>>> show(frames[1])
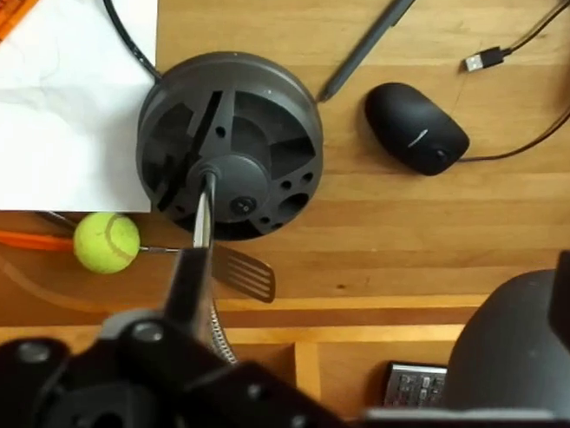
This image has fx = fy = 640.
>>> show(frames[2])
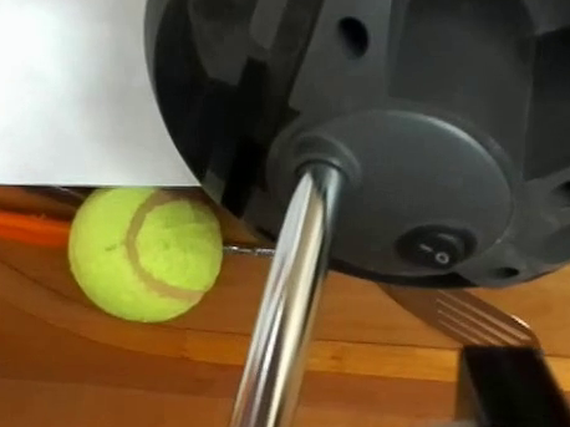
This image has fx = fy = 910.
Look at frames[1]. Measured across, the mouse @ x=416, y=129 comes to 5.9 centimeters.
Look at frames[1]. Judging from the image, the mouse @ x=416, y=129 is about 10.3 centimeters long.
